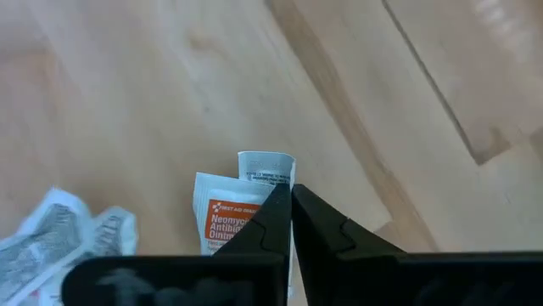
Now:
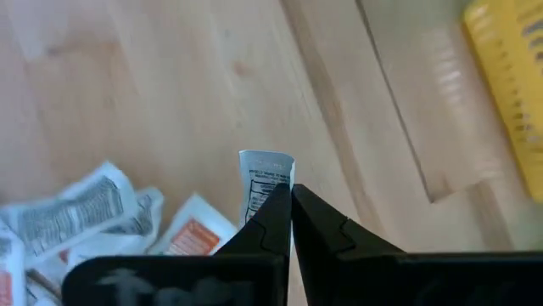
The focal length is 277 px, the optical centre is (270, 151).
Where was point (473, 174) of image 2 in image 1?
[537, 115]
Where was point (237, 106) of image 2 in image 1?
[201, 90]
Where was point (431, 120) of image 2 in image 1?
[463, 53]
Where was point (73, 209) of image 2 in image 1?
[33, 246]
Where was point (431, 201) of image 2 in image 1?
[479, 163]
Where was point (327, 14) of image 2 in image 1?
out of view
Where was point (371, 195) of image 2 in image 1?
[392, 169]
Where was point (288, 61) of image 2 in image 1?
[253, 19]
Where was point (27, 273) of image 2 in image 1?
out of view
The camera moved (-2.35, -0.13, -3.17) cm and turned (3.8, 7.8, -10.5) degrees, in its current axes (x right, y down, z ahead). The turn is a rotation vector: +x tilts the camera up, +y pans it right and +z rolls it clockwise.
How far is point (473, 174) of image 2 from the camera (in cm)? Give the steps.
Same point in image 1: (537, 115)
Lens distortion: small
Corrected for the turn = (537, 115) rotated by (-3.8, -7.8, 10.5) degrees = (473, 177)
Parallax in y = 177 - 174 = 3 px, too small to triangulate
Depth: about 16.6 cm
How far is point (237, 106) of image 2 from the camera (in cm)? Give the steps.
Same point in image 1: (201, 90)
Lens distortion: small
Corrected for the turn = (201, 90) rotated by (-3.8, -7.8, 10.5) degrees = (172, 92)
Parallax in x = 172 - 237 = -65 px
Pixels from centre = 172 - 270 = -98 px
Depth = (focal length * move right - pixels from centre * move ahead) / parallax = (277 * (-2.35) - (-98) * (-3.17)) / (-65) = (-650.95 - 310.66) / (-65) = -961.61 / (-65) = 14.8 cm
